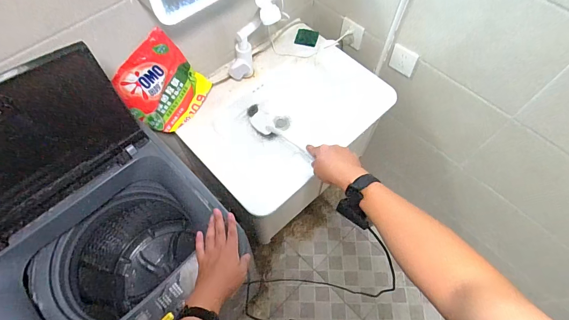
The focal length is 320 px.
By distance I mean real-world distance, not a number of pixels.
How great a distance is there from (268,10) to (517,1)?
59.2 cm

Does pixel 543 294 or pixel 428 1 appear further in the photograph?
pixel 543 294

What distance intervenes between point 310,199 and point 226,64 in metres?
0.564

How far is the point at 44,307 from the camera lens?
705 mm

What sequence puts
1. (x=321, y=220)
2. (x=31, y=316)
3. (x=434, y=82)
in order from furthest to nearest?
(x=321, y=220) → (x=434, y=82) → (x=31, y=316)

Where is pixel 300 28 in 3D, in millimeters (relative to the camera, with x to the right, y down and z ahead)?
(59, -487, 1186)

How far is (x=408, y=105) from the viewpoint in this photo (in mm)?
1208

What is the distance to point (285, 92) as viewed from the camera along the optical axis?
1.089 meters

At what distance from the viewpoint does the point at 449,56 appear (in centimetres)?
97.7

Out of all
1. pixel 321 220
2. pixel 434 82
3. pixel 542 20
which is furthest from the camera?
pixel 321 220

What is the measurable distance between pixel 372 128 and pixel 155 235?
929 mm

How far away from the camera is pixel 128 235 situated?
1169 mm

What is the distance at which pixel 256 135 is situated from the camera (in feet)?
3.507

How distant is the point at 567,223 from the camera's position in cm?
104.8

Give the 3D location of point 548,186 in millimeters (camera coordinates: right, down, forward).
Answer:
(826, 81, 1004)

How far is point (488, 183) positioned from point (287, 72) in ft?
2.756

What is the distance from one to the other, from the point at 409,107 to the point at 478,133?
246 mm

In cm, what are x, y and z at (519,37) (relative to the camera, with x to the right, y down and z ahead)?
(59.4, -31.0, 81.1)

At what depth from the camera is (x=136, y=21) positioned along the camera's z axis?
2.436 feet

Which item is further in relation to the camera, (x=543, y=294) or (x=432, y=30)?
(x=543, y=294)

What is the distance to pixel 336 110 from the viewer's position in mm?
1092

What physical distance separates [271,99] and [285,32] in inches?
11.16

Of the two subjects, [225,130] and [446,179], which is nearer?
[225,130]
